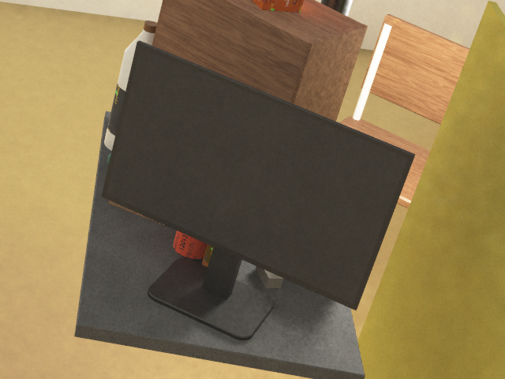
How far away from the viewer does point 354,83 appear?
18.096ft

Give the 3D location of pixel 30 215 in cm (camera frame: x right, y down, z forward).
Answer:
(-73.5, 8.8, 378.4)

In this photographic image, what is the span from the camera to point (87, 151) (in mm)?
4259

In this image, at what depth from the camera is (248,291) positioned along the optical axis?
225.4cm

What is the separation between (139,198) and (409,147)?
1898 mm

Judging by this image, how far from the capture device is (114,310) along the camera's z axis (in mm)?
2104

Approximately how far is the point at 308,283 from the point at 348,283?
0.079 meters

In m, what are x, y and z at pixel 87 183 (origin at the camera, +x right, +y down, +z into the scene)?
(-0.587, -0.021, 4.057)

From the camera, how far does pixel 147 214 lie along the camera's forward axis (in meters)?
2.189

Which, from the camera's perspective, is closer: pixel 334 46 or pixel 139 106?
pixel 139 106

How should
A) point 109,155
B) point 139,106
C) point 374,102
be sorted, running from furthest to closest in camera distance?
point 374,102 > point 109,155 > point 139,106

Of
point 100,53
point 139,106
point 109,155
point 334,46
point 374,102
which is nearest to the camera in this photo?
point 139,106

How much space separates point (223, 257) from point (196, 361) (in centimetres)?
124.2

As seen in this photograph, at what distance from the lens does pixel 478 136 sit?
2.589 m

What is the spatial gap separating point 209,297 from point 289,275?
0.177 meters

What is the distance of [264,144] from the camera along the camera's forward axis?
6.693ft

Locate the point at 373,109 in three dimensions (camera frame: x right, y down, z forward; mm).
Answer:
(562, -372, 5303)

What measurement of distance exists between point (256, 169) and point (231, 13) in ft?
1.284

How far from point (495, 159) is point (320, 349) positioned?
24.08 inches

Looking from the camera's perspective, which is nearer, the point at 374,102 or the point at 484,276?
the point at 484,276

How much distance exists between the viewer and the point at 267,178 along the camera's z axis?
6.773 ft

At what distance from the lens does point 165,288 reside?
219.0cm
